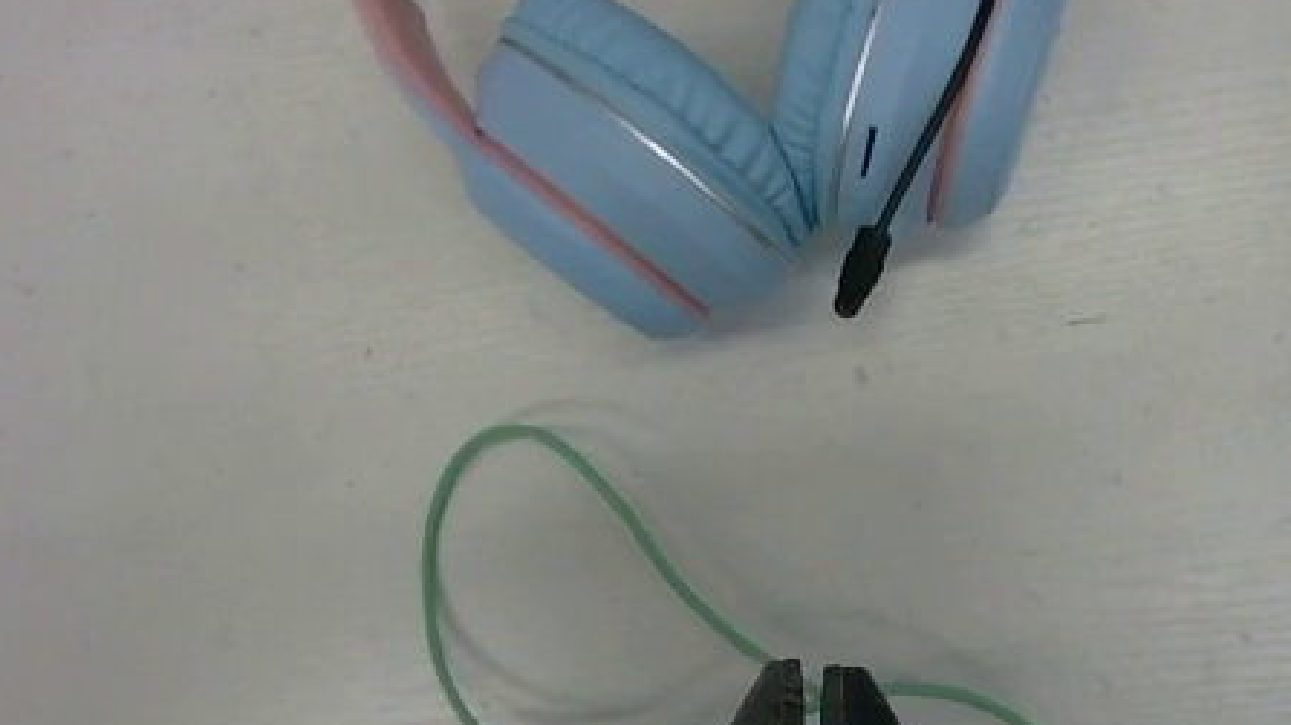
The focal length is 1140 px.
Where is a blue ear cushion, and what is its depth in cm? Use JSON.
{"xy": [570, 27], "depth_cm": 23.5}
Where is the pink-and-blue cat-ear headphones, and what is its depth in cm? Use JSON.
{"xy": [605, 145], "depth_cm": 23.1}
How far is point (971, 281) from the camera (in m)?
0.306
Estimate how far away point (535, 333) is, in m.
0.315
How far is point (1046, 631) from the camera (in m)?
0.317
